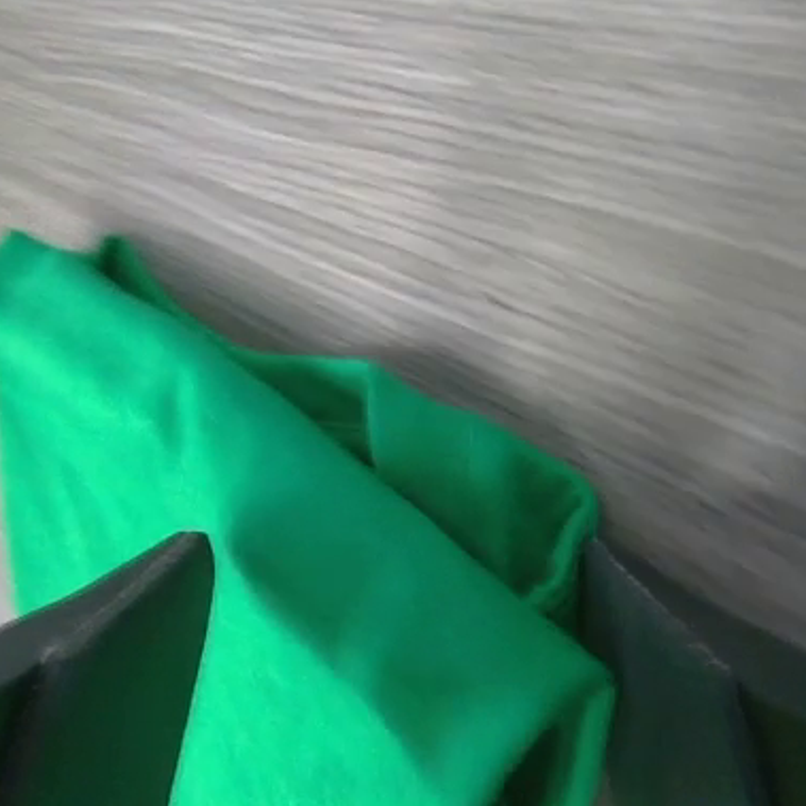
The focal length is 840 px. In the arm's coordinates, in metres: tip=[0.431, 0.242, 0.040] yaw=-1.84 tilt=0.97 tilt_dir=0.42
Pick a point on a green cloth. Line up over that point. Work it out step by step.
Green cloth: pixel (417, 600)
Going straight down, the gripper lands at: (389, 556)
Gap right in the image ≈ 0.014 m
Gap up in the image ≈ -0.002 m
Image right, in the arm's axes = (cos(yaw), sin(yaw)) = (cos(-1.84), sin(-1.84)) = (-0.266, -0.964)
Image up, in the arm's axes = (-sin(yaw), cos(yaw)) = (0.964, -0.266)
Move = gap right × image right + gap up × image up = 0.014 × (-0.266, -0.964) + (-0.002) × (0.964, -0.266) = (-0.006, -0.013) m
Target = tip + move = (0.431, 0.242) + (-0.006, -0.013) = (0.425, 0.229) m
Distance to move = √((-0.006)² + (-0.013)²) = 0.014 m
Lined up to begin with (within 0.02 m)? 0.014 < 0.02, so yes
